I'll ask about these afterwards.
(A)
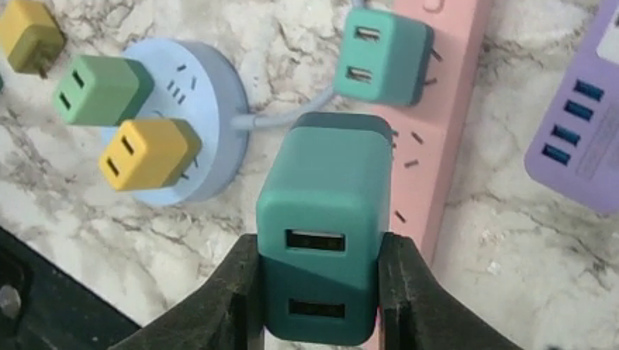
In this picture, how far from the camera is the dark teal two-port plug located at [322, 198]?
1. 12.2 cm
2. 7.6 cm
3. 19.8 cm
1. 12.2 cm

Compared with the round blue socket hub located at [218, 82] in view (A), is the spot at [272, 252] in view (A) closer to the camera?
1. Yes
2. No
1. Yes

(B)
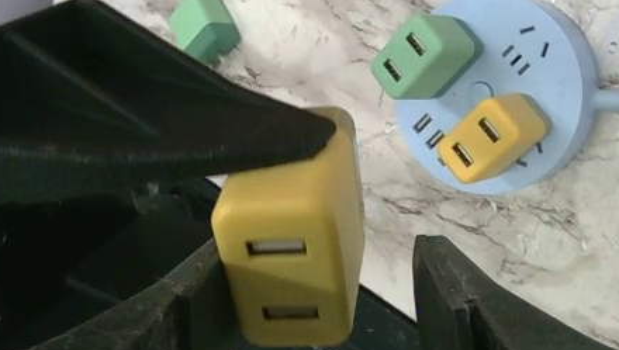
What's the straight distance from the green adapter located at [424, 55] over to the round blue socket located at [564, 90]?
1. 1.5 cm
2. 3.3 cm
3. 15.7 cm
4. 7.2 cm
4. 7.2 cm

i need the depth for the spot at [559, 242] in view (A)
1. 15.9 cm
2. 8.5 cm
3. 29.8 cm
3. 29.8 cm

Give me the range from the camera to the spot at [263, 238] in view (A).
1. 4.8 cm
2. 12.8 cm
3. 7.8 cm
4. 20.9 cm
2. 12.8 cm

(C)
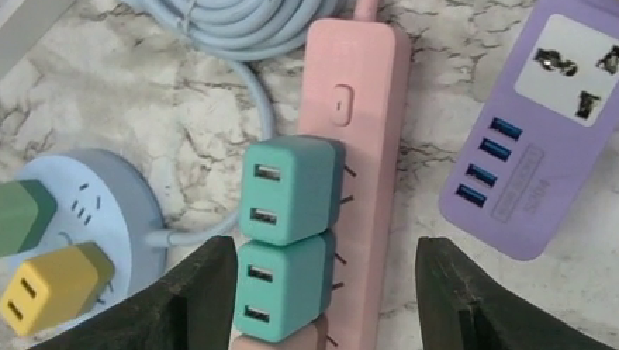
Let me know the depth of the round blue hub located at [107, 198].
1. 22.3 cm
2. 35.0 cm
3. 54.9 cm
2. 35.0 cm

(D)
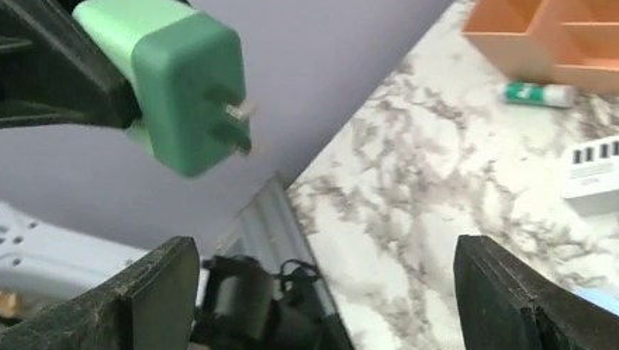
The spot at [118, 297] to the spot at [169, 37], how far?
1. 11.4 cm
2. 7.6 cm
2. 7.6 cm

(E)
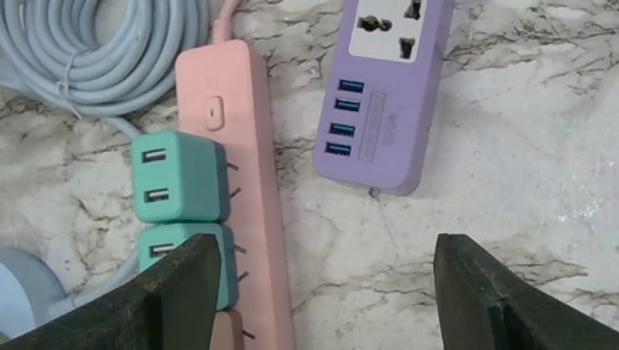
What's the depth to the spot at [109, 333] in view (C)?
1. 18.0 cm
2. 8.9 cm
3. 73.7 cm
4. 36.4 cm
2. 8.9 cm

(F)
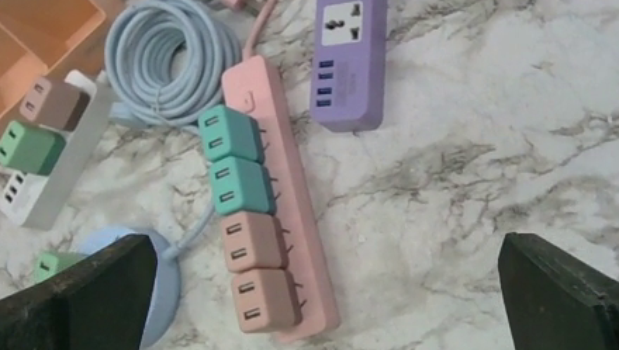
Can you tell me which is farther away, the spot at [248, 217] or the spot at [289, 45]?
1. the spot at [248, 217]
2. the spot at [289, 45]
2. the spot at [289, 45]

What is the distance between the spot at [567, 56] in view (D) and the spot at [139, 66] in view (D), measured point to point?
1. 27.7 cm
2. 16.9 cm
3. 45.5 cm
3. 45.5 cm

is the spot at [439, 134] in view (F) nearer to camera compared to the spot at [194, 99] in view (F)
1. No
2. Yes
2. Yes

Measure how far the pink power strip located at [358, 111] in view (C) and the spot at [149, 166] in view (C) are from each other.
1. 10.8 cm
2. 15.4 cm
2. 15.4 cm

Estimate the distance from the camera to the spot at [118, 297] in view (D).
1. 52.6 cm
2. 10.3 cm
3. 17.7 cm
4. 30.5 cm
2. 10.3 cm

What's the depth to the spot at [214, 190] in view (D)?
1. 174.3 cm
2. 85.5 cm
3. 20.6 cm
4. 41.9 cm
2. 85.5 cm

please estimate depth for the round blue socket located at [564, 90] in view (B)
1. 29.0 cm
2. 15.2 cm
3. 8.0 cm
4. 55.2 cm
1. 29.0 cm

